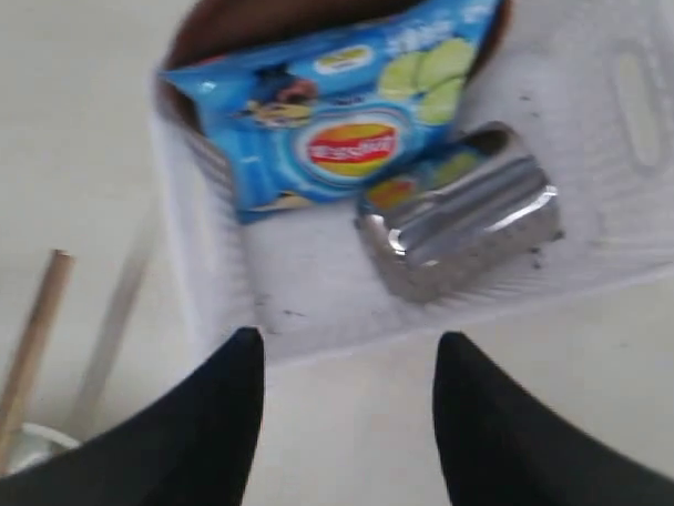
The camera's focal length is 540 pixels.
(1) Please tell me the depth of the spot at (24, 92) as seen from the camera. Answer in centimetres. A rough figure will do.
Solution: It's 33 cm away.
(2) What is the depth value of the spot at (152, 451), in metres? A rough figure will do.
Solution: Close to 0.07 m.
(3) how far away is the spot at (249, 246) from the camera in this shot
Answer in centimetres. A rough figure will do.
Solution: Approximately 31 cm.
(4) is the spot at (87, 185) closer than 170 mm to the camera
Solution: nope
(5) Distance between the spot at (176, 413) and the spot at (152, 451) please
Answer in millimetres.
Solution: Estimated: 11 mm.
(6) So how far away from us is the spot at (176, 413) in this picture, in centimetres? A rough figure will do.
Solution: 8 cm from the camera.
